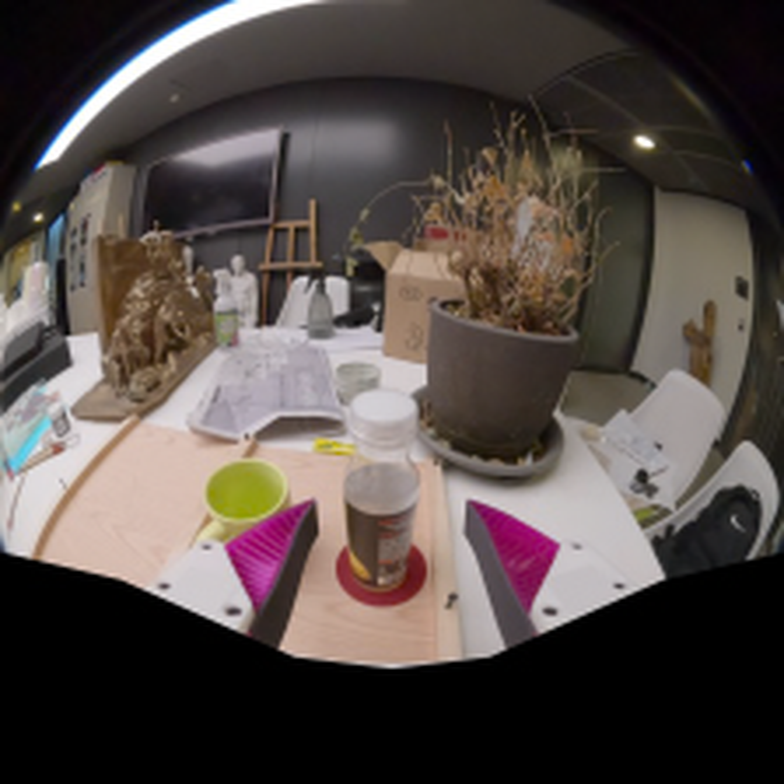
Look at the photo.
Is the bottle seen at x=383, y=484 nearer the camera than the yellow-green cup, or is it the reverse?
The bottle
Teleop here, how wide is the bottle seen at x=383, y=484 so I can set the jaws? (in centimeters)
Approx. 4.7 cm
